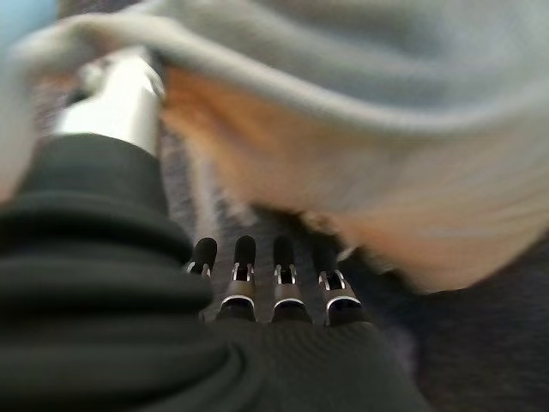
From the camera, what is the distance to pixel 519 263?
0.901 ft

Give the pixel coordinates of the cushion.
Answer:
[343, 130]

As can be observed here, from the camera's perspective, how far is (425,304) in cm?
30.3
